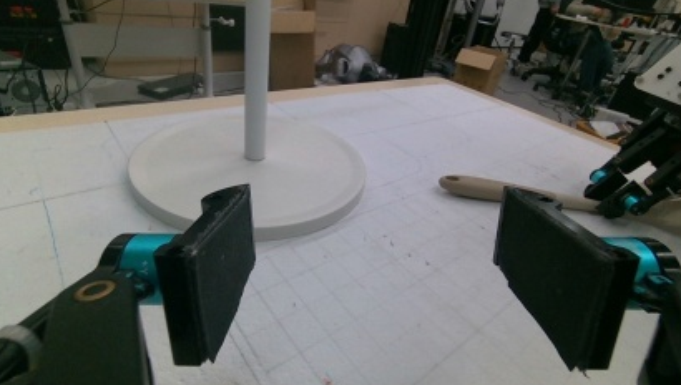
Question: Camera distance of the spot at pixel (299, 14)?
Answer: Around 81.7 inches.

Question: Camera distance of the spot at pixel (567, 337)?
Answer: Around 2.9 inches.

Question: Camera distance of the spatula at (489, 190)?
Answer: Around 13.5 inches.

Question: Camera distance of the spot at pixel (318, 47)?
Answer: Around 116.6 inches.

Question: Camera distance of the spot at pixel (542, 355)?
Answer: Around 8.4 inches.

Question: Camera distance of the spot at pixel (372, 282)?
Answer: Around 9.6 inches.

